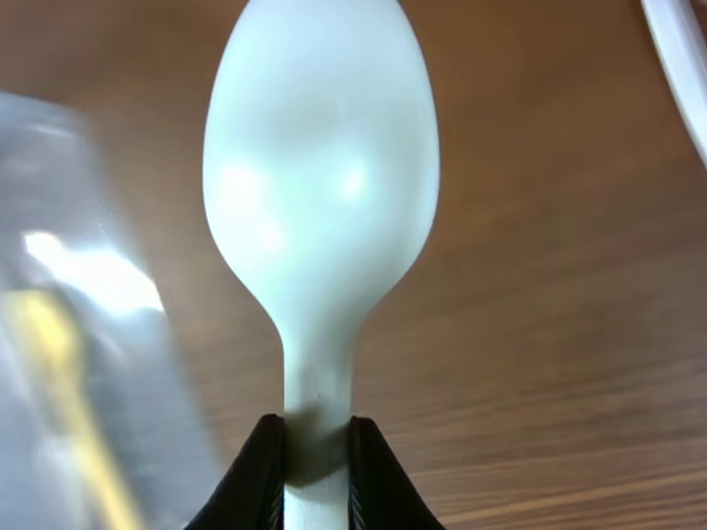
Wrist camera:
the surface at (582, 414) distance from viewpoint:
20.2 cm
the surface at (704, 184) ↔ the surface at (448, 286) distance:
9.6 cm
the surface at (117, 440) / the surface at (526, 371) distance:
22.2 cm
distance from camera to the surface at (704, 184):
17.7 cm
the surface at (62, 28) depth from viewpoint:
22.4 cm
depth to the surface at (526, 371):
20.4 cm
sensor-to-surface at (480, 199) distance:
19.5 cm
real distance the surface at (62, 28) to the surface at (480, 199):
21.7 cm
